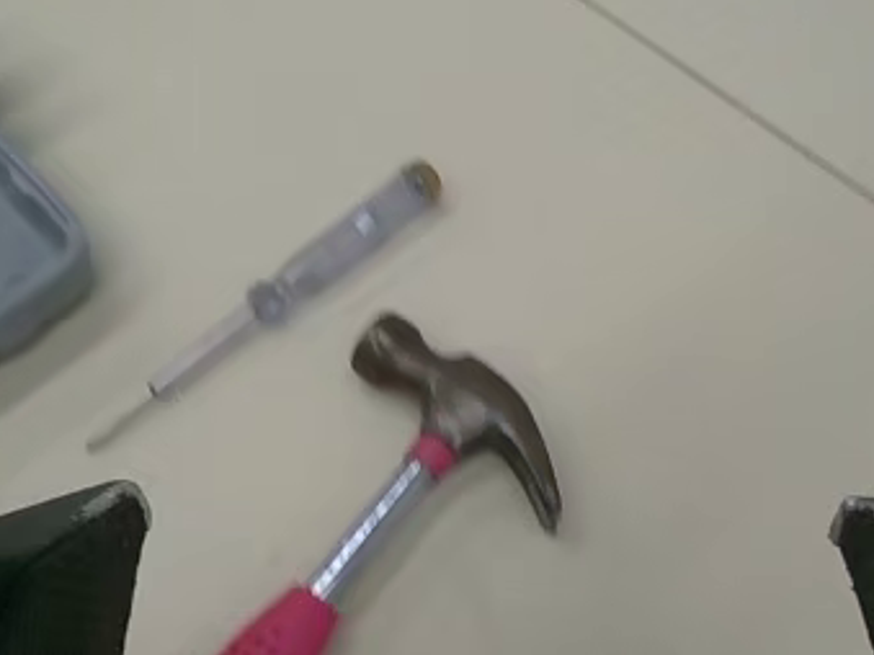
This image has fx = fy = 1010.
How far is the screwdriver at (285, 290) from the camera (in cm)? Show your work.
Physical span: about 12.9 cm
Edges: (88, 445), (435, 173)
Span in pixels = sqrt((435 - 88)^2 + (445 - 173)^2) = 441 px
Distance from the camera = focal length * physical span / span in pixels = 1010 * 12.9 / 441 = 29.5 cm
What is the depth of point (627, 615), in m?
0.26
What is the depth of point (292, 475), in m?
0.28
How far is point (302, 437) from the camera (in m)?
0.28
